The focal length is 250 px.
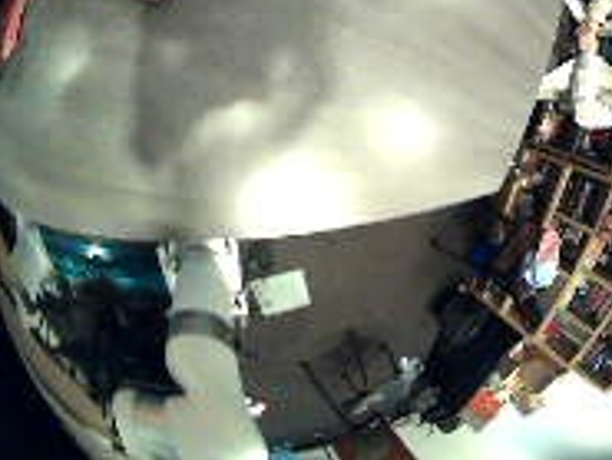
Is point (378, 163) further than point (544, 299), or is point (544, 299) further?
point (544, 299)

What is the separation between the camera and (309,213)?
1.135 feet

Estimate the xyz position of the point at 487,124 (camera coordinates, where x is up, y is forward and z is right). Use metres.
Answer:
(0.172, 0.317, 0.303)

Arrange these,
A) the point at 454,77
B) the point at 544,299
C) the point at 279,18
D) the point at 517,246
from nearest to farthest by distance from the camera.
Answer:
the point at 279,18 < the point at 454,77 < the point at 517,246 < the point at 544,299

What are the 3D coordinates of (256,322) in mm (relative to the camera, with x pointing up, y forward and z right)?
(-562, 1621, -325)

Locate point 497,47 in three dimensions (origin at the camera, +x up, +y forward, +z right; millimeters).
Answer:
(286, 237, 286)

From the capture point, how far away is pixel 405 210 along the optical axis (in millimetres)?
378

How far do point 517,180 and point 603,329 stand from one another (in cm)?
136.0

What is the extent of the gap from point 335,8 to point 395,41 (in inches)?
3.38

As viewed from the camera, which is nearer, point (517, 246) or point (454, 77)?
point (454, 77)

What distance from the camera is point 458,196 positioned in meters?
0.392

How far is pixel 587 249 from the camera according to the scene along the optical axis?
97.5cm

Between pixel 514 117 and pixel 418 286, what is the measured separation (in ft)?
5.525

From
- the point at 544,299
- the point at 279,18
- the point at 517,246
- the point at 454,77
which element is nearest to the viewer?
the point at 279,18

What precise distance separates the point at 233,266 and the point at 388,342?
2070 mm

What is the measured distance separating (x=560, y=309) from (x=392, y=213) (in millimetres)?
1951

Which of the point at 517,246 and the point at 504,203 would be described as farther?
the point at 504,203

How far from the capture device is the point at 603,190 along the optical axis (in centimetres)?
88.4

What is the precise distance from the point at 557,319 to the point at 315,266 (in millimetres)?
1968

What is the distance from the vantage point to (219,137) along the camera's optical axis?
27.4 centimetres

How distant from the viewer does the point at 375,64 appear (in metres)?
0.246

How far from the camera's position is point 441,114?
29.5 cm

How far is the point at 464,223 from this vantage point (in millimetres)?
1573
